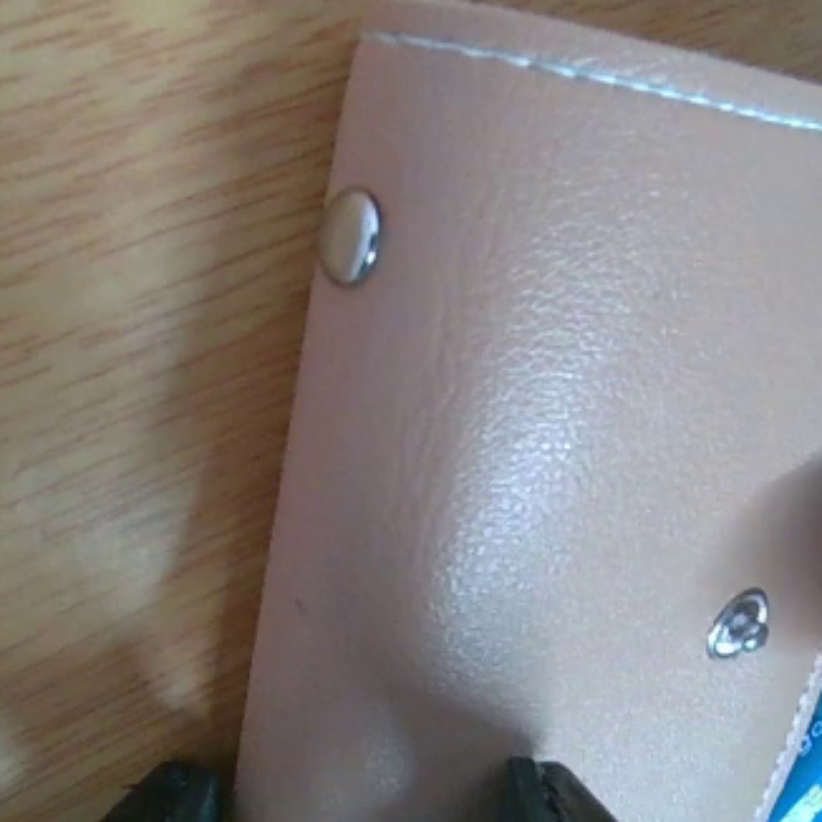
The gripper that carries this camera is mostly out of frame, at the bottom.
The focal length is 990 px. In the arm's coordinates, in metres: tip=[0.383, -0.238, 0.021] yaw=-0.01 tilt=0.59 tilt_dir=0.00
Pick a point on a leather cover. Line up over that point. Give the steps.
Leather cover: pixel (631, 382)
Where the gripper would land: (359, 813)
Gap right in the picture ≈ 0.019 m
Gap up in the picture ≈ 0.043 m
Picture right, in the arm's axes = (cos(yaw), sin(yaw)) = (cos(-0.01), sin(-0.01)) = (1.000, -0.010)
Picture up, in the arm's axes = (-sin(yaw), cos(yaw)) = (0.010, 1.000)
Move = gap right × picture right + gap up × picture up = 0.019 × (1.000, -0.010) + 0.043 × (0.010, 1.000) = (0.019, 0.043) m
Target = tip + move = (0.383, -0.238) + (0.019, 0.043) = (0.402, -0.195) m
Length of the move = √(0.019² + 0.043²) = 0.047 m
Lined up before the move (within 0.02 m)? 0.047 ≥ 0.02, so no
